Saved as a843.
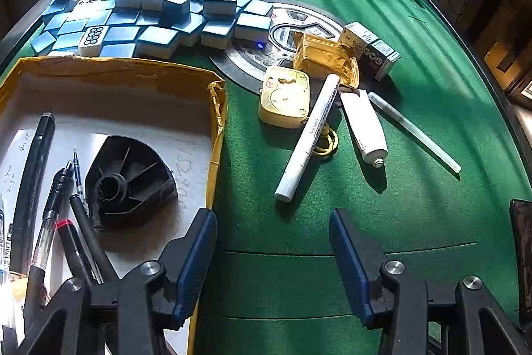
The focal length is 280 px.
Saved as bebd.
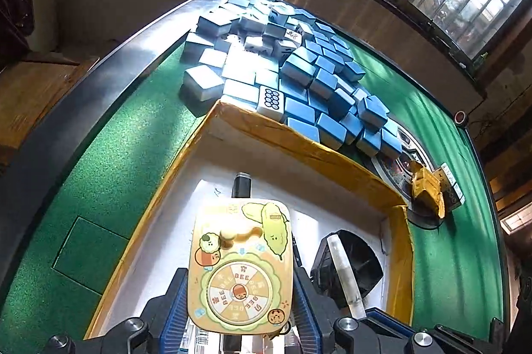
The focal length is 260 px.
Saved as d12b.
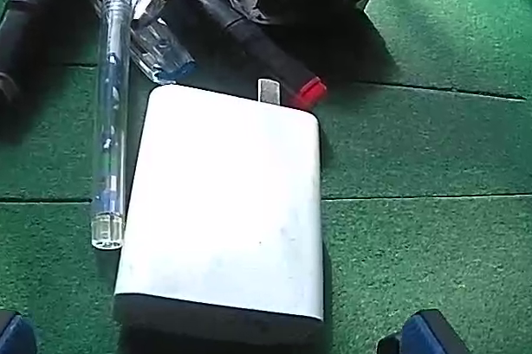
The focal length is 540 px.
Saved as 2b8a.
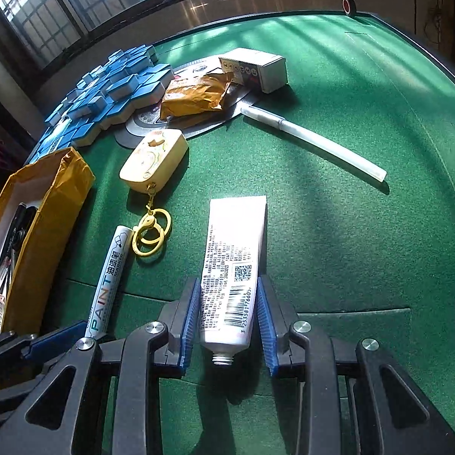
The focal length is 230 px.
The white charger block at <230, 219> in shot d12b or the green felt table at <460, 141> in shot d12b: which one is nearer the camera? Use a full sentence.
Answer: In the comparison between the white charger block at <230, 219> in shot d12b and the green felt table at <460, 141> in shot d12b, the closer to the camera is the white charger block.
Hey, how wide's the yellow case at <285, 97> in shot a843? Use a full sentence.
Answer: To grasp the yellow case at <285, 97> in shot a843, the gripper must open about 46 mm.
